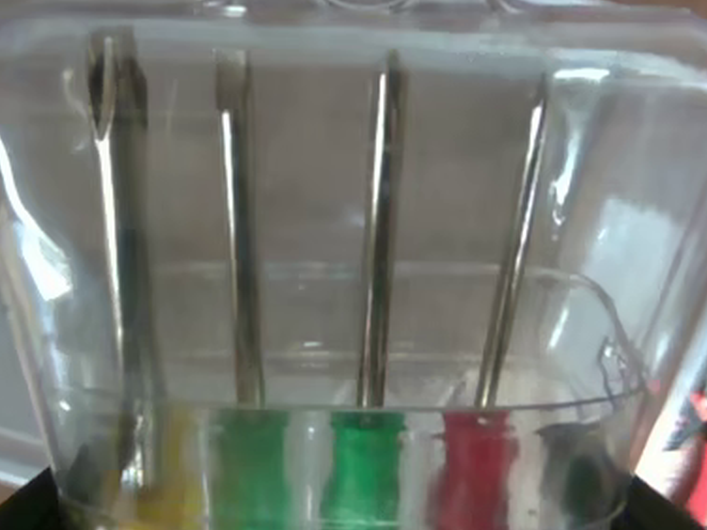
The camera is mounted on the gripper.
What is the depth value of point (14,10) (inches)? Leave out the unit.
9.6

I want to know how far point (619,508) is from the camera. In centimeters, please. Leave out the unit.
6.9

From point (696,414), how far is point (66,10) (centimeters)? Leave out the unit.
33.7

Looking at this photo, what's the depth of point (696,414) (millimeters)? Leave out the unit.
299

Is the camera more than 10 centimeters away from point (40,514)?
No

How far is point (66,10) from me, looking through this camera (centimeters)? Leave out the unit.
24.2

